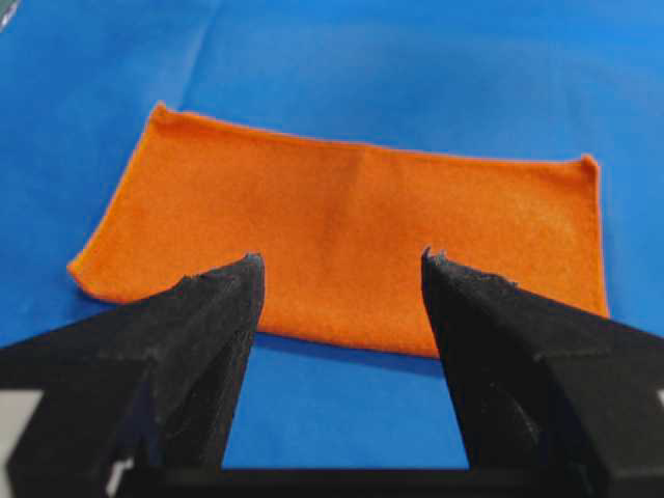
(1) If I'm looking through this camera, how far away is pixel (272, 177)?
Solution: 0.422 metres.
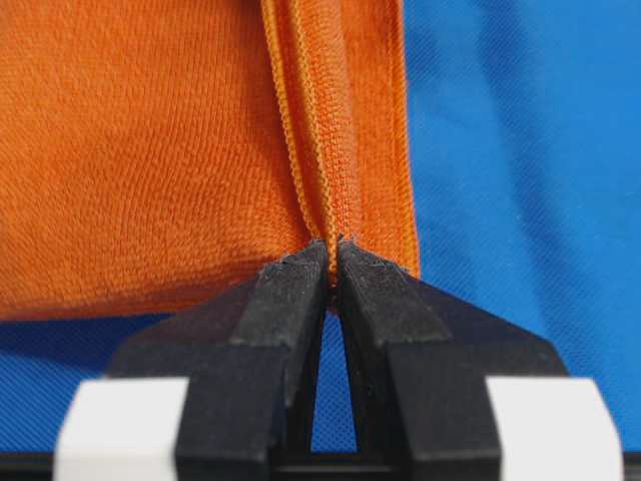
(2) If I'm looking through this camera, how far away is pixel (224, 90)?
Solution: 0.196 metres.
